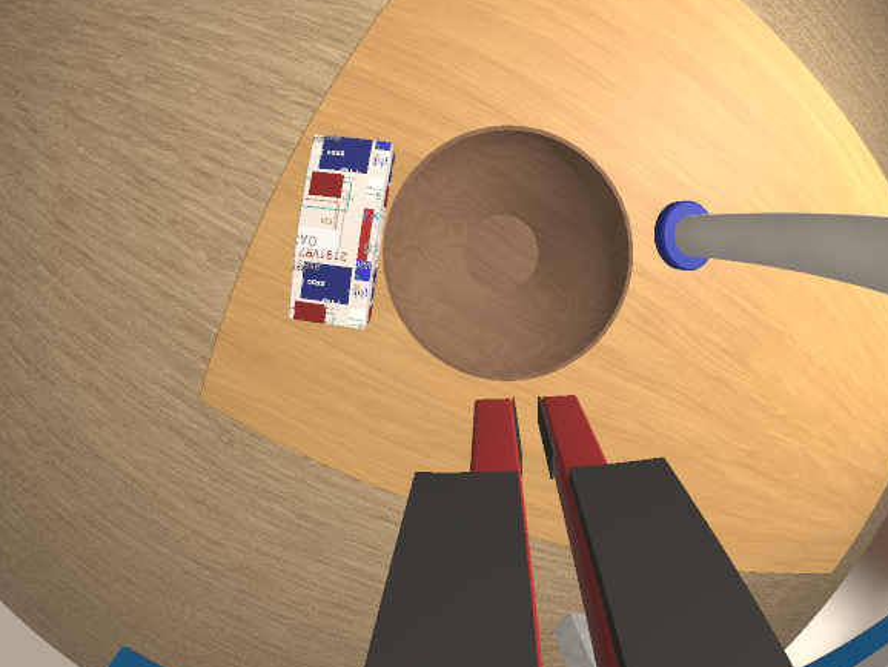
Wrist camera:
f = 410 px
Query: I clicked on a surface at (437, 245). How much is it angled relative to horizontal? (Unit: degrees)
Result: About 37°.
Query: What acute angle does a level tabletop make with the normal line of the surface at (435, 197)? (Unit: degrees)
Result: About 47°.
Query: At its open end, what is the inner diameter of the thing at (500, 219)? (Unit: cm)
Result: About 23.8 centimeters.
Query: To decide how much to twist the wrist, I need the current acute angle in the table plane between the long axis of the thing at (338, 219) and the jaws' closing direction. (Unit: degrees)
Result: About 79°.
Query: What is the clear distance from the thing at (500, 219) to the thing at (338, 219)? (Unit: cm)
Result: About 1.5 centimeters.
